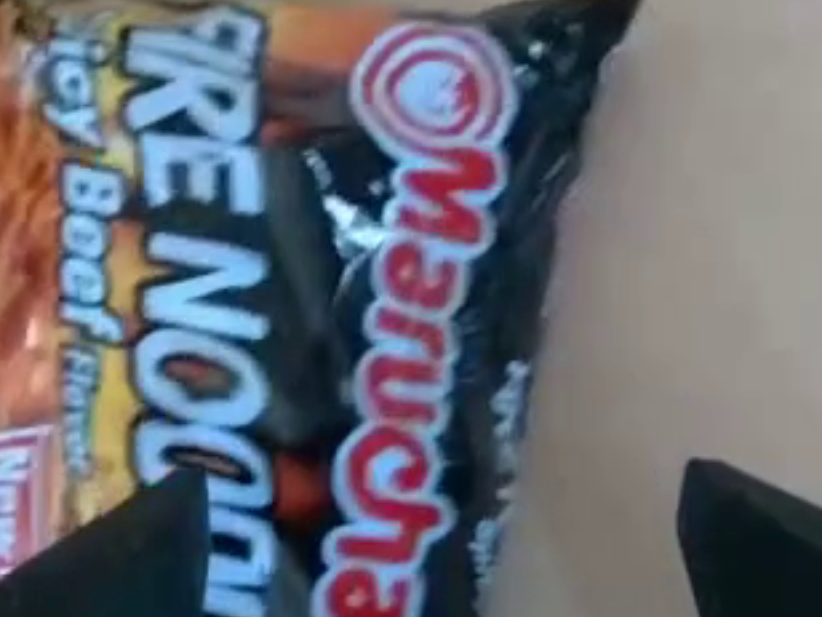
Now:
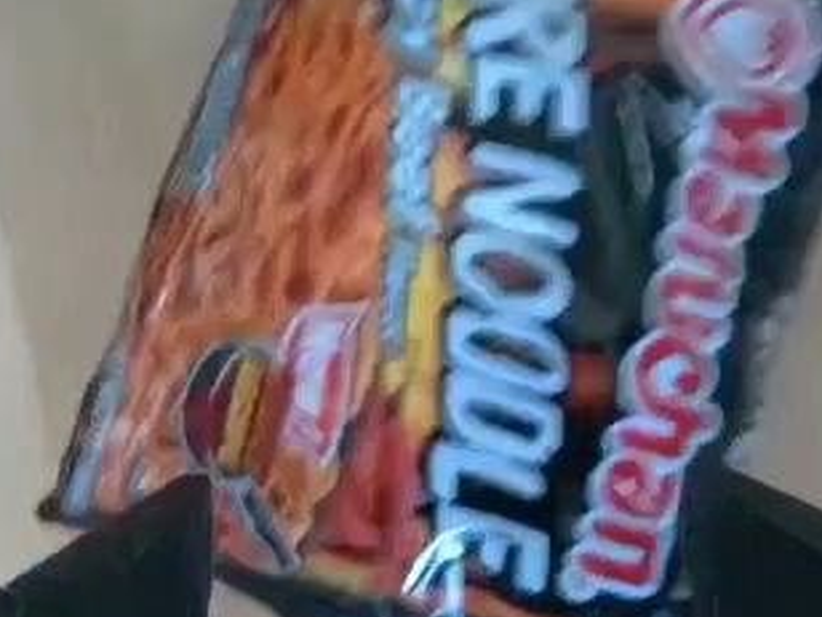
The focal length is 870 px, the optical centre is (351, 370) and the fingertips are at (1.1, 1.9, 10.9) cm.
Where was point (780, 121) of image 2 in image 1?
[479, 180]
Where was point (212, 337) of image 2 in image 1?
out of view
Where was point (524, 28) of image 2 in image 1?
[188, 104]
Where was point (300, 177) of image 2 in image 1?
out of view
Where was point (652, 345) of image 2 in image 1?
[364, 439]
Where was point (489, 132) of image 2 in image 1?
[164, 220]
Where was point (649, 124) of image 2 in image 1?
[339, 195]
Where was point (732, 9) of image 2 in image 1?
[416, 64]
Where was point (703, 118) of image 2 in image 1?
[395, 184]
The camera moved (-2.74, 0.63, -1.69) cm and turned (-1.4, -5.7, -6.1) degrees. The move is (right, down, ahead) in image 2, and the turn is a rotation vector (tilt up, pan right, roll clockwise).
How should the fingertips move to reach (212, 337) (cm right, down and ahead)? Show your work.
In image 1: out of view, so can't triangulate
Depth by eye ≈ 14.4 cm
Right of the camera = (x - centre x) · depth / focal length = (212 - 351) · 14.4 / 870 = -2.3 cm
Down from the camera = (y - centre y) · depth / focal length = (337 - 370) · 14.4 / 870 = -0.5 cm
Offset = (right, down, depth) - fingertips = (-2.3, -0.5, 14.4) - (1.1, 1.9, 10.9) = (-3.4, -2.4, 3.5) cm
Between the fingers? no
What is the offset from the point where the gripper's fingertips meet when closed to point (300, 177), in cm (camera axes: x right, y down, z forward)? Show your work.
In image 1: out of view, so can't triangulate
Depth by eye ≈ 14.0 cm
Right of the camera = (x - centre x) · depth / focal length = (300 - 351) · 14.0 / 870 = -0.8 cm
Down from the camera = (y - centre y) · depth / focal length = (177 - 370) · 14.0 / 870 = -3.1 cm
Offset = (right, down, depth) - fingertips = (-0.8, -3.1, 14.0) - (1.1, 1.9, 10.9) = (-1.9, -5.0, 3.1) cm
Between the fingers? no
